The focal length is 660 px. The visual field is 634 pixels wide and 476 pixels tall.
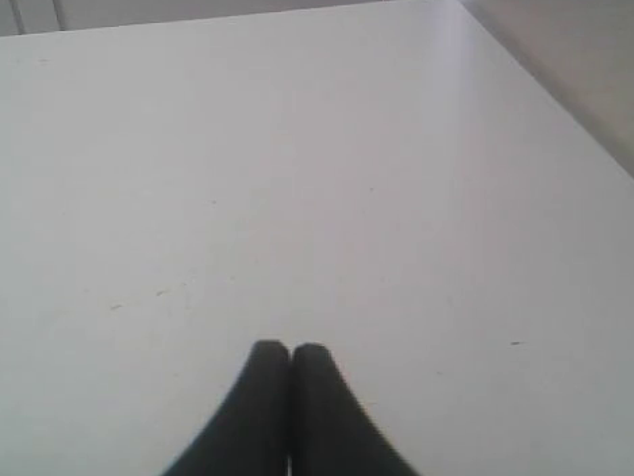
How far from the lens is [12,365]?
0.33 m

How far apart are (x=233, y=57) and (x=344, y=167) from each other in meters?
0.21

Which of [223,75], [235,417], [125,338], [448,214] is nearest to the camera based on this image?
[235,417]

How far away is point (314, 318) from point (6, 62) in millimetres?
451

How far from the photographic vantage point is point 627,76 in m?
0.54

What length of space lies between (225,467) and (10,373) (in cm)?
29.5

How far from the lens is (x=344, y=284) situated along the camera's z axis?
1.198 ft

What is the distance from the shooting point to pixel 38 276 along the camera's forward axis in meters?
0.38

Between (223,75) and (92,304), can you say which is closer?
(92,304)

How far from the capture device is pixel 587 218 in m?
0.40

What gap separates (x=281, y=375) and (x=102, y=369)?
25.9cm

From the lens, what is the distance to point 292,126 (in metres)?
0.50

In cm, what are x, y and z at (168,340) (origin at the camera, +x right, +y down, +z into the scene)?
(-7.6, 5.2, 34.2)

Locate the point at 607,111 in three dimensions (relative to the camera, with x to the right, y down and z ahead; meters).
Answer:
(0.213, -0.093, 0.500)

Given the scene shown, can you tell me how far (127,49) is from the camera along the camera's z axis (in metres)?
0.63

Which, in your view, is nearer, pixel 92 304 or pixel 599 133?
pixel 92 304

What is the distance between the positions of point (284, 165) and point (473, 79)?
18.7 centimetres

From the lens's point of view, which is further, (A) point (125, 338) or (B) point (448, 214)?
(B) point (448, 214)

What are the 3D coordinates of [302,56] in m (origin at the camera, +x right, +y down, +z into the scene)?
(-0.013, -0.164, 0.596)

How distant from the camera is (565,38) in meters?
0.60

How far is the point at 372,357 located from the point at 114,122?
308mm

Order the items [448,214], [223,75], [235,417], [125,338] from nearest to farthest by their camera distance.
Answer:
[235,417] → [125,338] → [448,214] → [223,75]

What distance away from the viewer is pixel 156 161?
47.3 cm
